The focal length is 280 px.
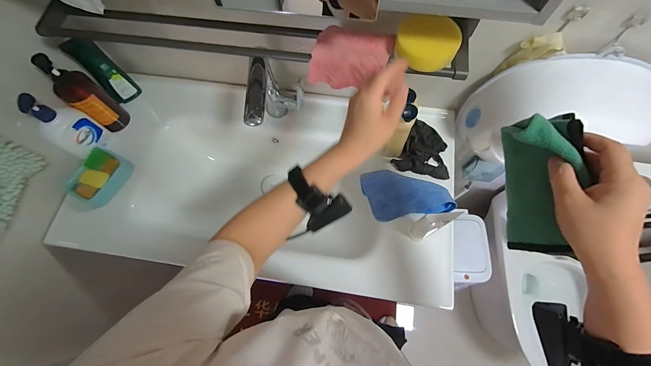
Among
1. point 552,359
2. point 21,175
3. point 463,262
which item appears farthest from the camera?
point 463,262

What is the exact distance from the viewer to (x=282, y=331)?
275 mm

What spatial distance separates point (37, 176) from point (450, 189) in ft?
2.98

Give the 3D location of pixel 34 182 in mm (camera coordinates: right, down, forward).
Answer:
(-605, -1, 579)

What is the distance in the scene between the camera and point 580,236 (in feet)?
0.89

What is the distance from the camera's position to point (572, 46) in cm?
50.8

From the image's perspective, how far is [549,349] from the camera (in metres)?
0.32

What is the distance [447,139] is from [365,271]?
390mm

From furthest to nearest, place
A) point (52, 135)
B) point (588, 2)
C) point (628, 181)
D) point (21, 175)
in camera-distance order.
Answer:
1. point (52, 135)
2. point (21, 175)
3. point (588, 2)
4. point (628, 181)

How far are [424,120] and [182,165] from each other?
0.66 metres

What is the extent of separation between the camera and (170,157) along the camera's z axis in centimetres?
73.9

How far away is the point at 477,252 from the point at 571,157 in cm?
87.7

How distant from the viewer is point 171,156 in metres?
0.74

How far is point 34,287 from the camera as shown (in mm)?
614

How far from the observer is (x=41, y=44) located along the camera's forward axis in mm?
574

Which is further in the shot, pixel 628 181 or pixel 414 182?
pixel 414 182

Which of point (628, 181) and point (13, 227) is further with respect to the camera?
point (13, 227)

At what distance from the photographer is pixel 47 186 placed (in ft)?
1.98

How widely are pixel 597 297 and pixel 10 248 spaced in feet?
3.13

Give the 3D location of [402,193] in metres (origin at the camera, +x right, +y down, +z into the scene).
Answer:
(0.175, 0.024, 0.631)

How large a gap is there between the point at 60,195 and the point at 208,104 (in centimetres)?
40.3

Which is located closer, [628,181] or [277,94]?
[628,181]

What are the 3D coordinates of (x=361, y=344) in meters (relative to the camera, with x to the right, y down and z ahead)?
(0.039, 0.175, 0.300)
